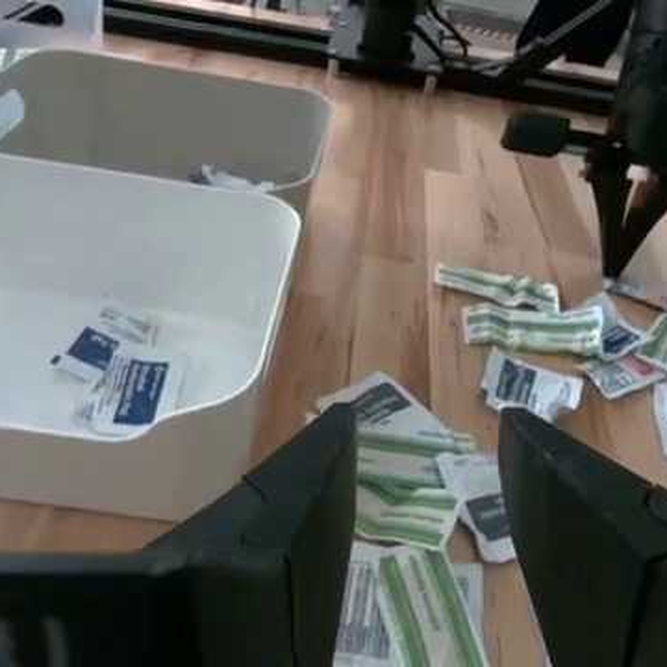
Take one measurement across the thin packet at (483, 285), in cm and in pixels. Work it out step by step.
Actual span ~ 8.3 cm
Opposite edges: (433, 277), (557, 299)
Apparent span = sqrt((557 - 433)**2 + (299 - 277)**2) = 126 px
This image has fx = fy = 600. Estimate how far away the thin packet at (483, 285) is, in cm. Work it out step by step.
Depth = focal length * actual span / apparent span = 600 * 8.3 / 126 = 39.5 cm
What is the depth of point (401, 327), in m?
0.36
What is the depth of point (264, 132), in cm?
41.0
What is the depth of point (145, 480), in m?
0.22
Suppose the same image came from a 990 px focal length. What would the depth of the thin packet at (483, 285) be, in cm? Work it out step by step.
Depth = focal length * actual span / apparent span = 990 * 8.3 / 126 = 65.2 cm
